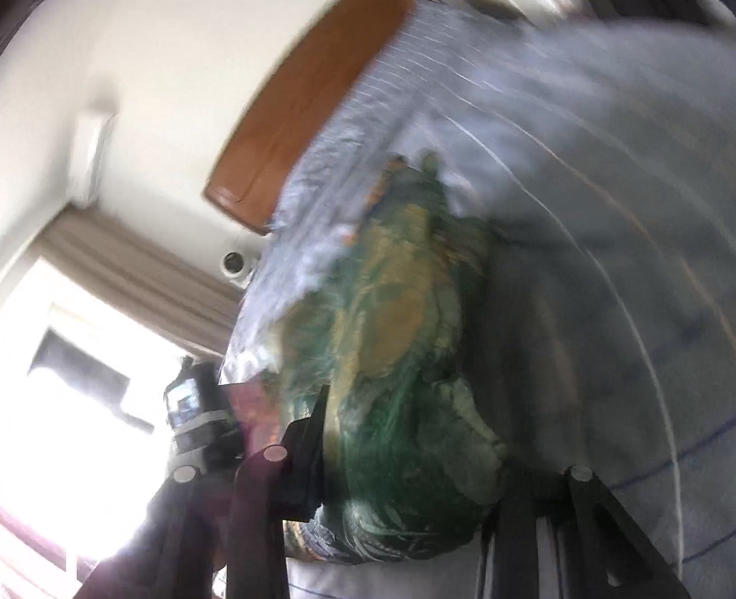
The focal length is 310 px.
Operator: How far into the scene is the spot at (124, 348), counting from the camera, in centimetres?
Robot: 206.7
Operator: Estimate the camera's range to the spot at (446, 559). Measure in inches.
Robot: 4.4
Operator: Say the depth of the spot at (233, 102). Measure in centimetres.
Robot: 145.9
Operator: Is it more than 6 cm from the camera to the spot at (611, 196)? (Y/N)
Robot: Y
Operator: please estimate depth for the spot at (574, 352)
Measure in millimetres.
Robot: 124
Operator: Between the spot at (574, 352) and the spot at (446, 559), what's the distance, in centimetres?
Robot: 12.3
